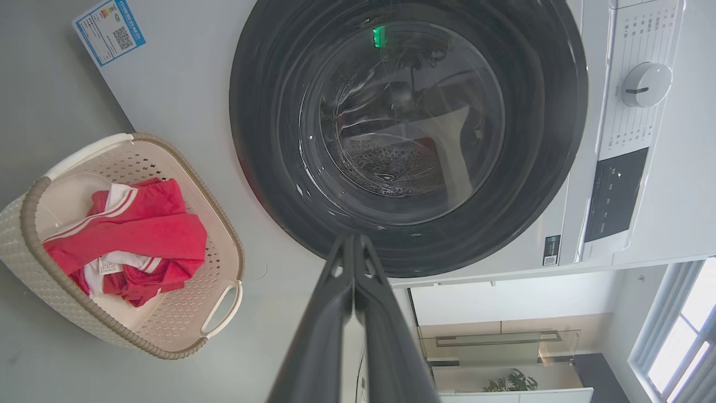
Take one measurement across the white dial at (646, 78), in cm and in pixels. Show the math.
Real size: about 4.6 cm
Opposite edges: (644, 107), (648, 62)
Size in the image = sqrt((648 - 644)^2 + (107 - 62)^2) = 45 px
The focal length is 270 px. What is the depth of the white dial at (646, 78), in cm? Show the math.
Distance = focal length * real size / size in the image = 270 * 4.6 / 45 = 27.6 cm
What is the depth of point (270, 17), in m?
0.309
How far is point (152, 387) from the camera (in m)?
0.438
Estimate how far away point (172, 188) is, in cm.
39.3
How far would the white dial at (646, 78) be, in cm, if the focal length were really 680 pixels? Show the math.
Distance = focal length * real size / size in the image = 680 * 4.6 / 45 = 69.5 cm
